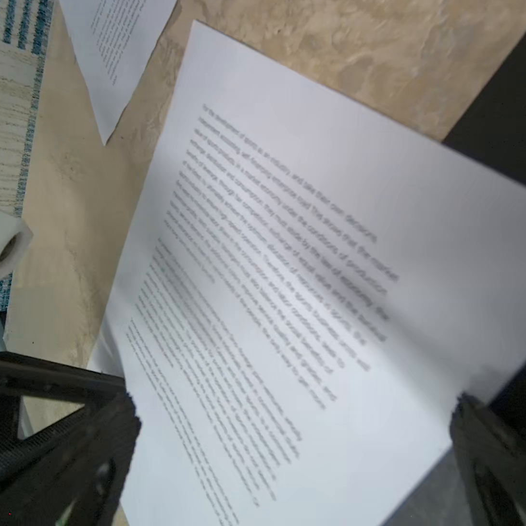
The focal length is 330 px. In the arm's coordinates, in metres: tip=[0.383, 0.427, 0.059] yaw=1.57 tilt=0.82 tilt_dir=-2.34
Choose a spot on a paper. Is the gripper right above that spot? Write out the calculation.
Paper: at (344, 278)
Where the gripper would land: (351, 380)
Error right in the image ~ -0.002 m
Error up in the image ~ 0.036 m
Image right, in the arm's axes = (cos(yaw), sin(yaw)) = (cos(1.57), sin(1.57)) = (0.001, 1.000)
Image up, in the arm's axes = (-sin(yaw), cos(yaw)) = (-1.000, 0.001)
Move = error right * image right + error up * image up = -0.002 * (0.001, 1.000) + 0.036 * (-1.000, 0.001) = (-0.036, -0.002) m
Goal = tip + move = (0.383, 0.427) + (-0.036, -0.002) = (0.347, 0.425) m
Length of the move = sqrt((-0.036)**2 + (-0.002)**2) = 0.036 m
Lined up (within 0.02 m)? 0.036 >= 0.02, so no
